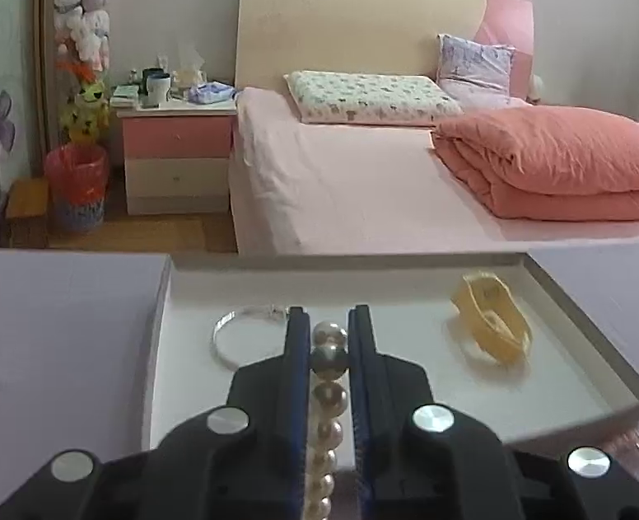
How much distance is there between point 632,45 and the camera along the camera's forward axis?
2.480 m

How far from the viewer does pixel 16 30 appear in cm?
151.5

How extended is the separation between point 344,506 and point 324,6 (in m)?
2.110

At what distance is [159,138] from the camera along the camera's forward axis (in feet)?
6.043

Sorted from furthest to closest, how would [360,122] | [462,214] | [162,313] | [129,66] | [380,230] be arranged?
[129,66] → [360,122] → [462,214] → [380,230] → [162,313]

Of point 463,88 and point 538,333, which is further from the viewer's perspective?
point 463,88

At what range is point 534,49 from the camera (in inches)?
93.16

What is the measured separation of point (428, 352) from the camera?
370 mm

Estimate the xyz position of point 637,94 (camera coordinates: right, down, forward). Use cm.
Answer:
(204.7, -100.3, 264.8)

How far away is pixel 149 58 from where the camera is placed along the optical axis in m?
1.988

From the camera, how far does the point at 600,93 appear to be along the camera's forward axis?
2.594 m

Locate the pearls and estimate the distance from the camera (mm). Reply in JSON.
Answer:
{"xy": [322, 428], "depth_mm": 118}

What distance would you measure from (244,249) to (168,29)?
43.97 inches

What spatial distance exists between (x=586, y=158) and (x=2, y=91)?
1916mm

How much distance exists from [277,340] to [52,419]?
0.556ft

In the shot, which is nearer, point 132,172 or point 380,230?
point 380,230

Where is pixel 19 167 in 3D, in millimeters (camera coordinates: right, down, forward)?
(-1182, -329, 1713)

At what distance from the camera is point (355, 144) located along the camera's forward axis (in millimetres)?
1649
